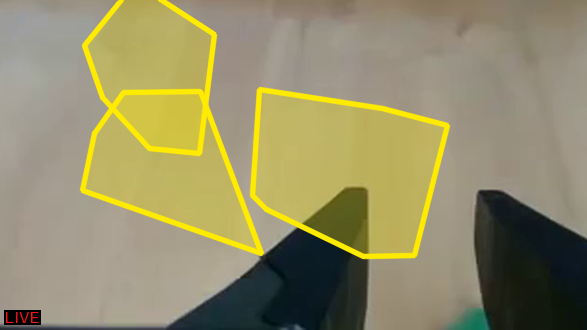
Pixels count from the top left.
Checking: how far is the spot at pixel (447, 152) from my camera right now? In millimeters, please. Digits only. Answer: 266
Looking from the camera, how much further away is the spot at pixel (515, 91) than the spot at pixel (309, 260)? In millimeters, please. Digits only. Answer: 209
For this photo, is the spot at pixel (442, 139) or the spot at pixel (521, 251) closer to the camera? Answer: spot at pixel (521, 251)
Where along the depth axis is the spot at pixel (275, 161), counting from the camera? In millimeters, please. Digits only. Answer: 269
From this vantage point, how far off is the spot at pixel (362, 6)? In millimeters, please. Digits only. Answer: 330
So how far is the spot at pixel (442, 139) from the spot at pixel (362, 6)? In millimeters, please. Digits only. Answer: 102
